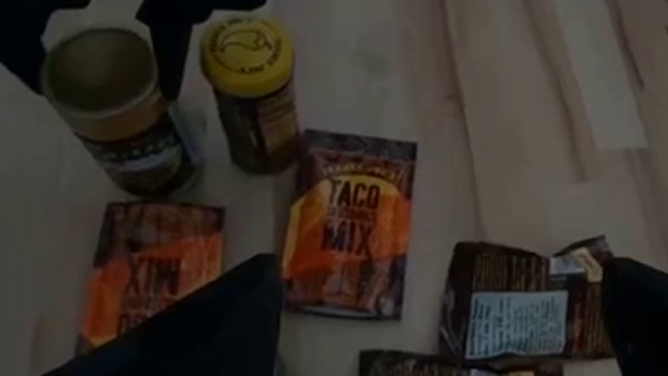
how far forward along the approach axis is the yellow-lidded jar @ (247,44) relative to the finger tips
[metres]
Approximately 0.222 metres.
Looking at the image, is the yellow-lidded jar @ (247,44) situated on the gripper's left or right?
I'm going with left.
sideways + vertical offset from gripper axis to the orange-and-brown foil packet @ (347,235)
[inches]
The alignment correction needed for the orange-and-brown foil packet @ (347,235) in gripper coordinates is 1.6 inches to the left and 4.4 inches down.
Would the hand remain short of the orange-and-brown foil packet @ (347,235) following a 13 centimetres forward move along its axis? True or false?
True.
